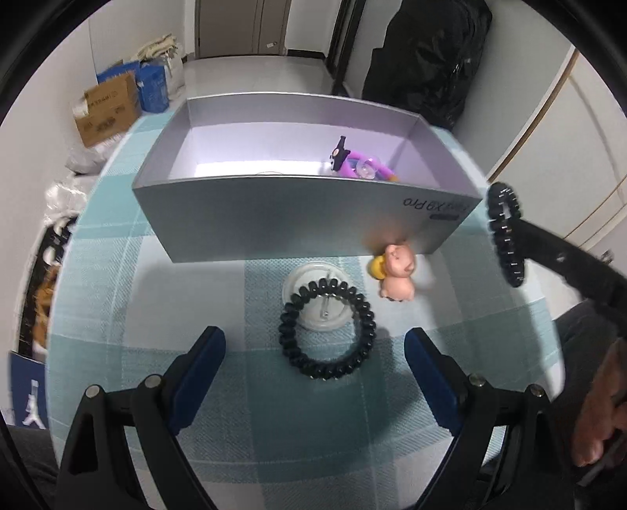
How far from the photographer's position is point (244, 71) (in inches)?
50.76

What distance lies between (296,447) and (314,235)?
111 mm

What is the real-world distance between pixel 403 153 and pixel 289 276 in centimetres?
15.0

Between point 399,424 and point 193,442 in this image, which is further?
point 399,424

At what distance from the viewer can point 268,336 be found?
0.121 meters

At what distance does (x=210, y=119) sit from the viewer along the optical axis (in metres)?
0.140

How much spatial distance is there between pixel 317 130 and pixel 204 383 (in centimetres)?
18.0

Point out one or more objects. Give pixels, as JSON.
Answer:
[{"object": "purple rings", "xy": [356, 156]}]

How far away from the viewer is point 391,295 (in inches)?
5.38

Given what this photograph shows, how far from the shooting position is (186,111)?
123 millimetres

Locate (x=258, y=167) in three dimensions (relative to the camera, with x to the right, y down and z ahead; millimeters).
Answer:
(-44, -79, 178)

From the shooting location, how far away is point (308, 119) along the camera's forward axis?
0.156 m

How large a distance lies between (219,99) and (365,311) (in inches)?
6.61

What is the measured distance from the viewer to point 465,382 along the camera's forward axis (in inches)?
2.56

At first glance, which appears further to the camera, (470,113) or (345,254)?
(470,113)

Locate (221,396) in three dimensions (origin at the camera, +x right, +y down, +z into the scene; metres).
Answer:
(-0.045, 0.064, 0.101)

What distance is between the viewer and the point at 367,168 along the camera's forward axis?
178mm

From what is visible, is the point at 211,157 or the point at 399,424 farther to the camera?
the point at 211,157
